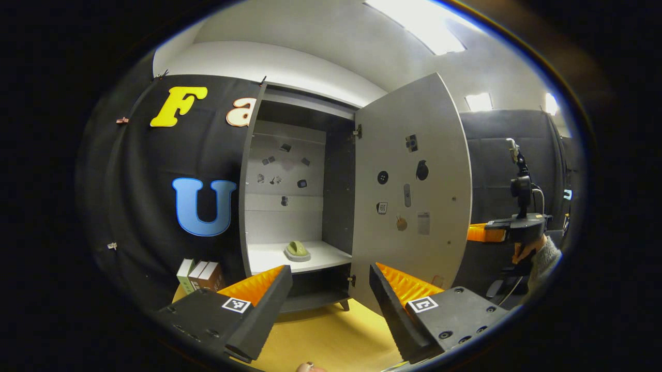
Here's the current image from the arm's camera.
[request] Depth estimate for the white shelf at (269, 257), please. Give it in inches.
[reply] 19.6 in
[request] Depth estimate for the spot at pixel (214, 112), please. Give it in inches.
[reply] 26.3 in
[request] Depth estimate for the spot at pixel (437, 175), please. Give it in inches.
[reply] 11.4 in
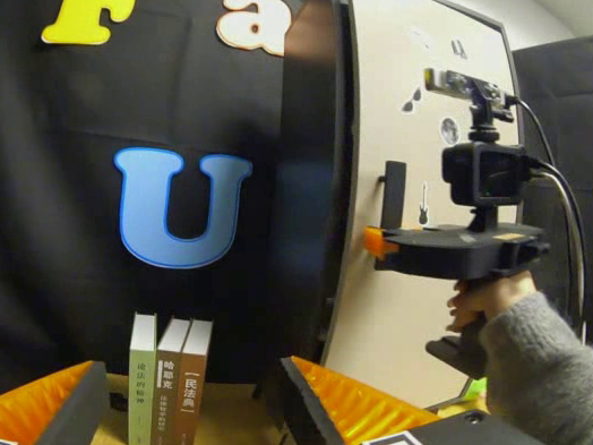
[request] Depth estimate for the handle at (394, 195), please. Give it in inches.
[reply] 18.2 in
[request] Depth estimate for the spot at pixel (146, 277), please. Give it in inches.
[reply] 31.7 in
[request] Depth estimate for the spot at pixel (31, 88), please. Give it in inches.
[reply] 24.7 in
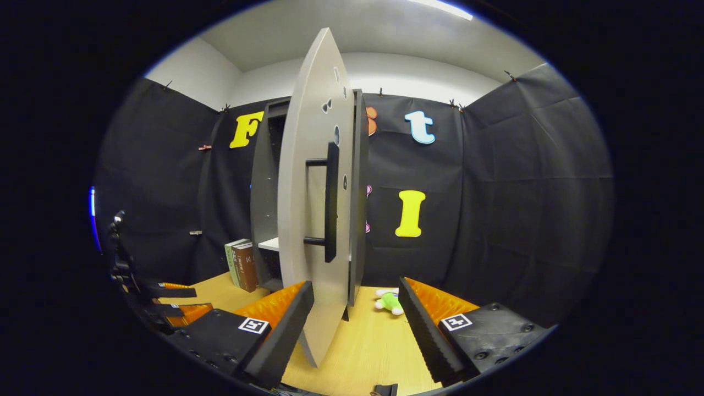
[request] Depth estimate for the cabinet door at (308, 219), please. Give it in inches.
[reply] 7.8 in
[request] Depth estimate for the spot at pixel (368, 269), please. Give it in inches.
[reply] 39.7 in
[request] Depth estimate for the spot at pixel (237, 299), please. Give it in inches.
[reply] 21.3 in
